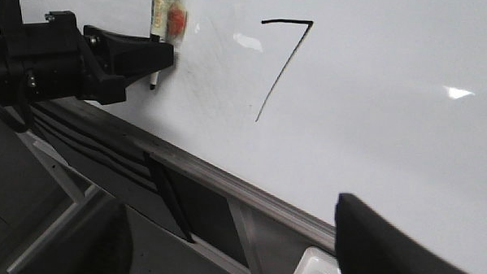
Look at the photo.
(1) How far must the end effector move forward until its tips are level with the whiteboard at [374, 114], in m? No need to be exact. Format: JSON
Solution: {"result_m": 0.17}
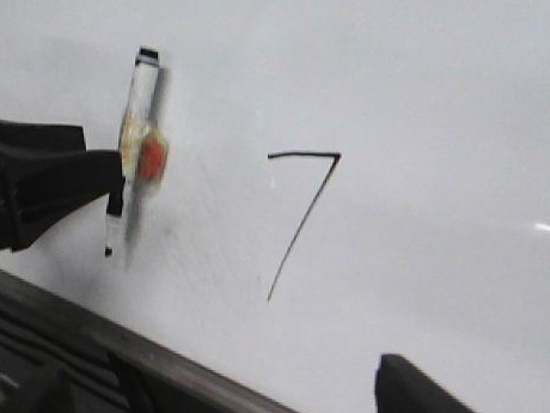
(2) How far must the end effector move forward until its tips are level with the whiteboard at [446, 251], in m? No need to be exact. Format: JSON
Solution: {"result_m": 0.18}
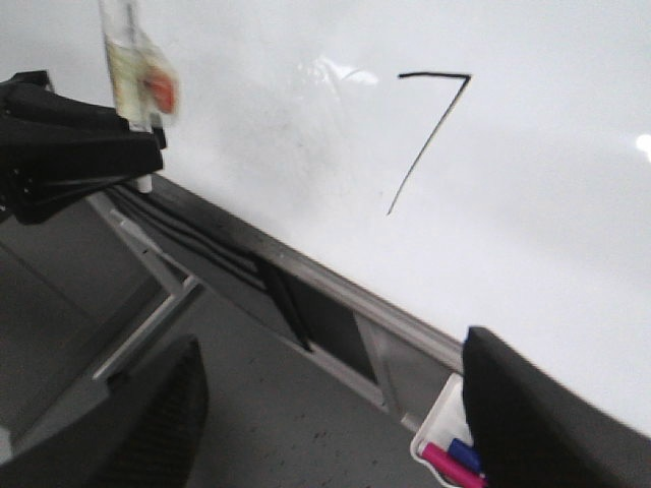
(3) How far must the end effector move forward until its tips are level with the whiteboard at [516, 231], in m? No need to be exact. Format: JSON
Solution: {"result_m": 0.16}
